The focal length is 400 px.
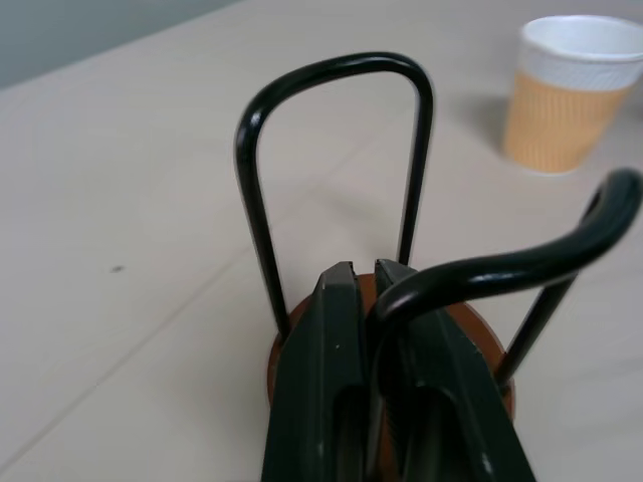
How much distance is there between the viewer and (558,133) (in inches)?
9.87

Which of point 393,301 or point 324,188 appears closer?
point 393,301

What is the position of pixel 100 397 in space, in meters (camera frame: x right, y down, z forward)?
(-0.105, 0.074, 0.186)

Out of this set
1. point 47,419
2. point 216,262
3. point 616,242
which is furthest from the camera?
point 216,262

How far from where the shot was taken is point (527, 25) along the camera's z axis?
25.4cm

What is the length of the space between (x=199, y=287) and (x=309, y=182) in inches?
4.34

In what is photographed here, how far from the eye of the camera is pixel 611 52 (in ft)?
0.829

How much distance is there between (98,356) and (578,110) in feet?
1.003

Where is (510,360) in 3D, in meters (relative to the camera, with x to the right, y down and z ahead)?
(0.063, 0.040, 0.131)

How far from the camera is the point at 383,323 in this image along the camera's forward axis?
0.216ft

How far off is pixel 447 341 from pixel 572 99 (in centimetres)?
23.5

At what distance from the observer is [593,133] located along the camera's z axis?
25.3 cm

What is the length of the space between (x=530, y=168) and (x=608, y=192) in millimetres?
237

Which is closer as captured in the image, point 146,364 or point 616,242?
point 616,242

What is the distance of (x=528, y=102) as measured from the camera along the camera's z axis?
25.0cm

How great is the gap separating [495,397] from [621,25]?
0.301 meters

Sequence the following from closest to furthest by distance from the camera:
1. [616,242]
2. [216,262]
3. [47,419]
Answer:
[616,242] → [47,419] → [216,262]

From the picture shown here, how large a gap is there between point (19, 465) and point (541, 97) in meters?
0.332

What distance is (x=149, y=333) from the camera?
0.684 feet

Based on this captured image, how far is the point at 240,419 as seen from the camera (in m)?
0.175

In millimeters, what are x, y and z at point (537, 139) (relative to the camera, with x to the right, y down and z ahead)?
(143, -69, 259)

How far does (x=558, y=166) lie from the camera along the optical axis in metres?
0.271

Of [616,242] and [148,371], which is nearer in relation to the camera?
[616,242]
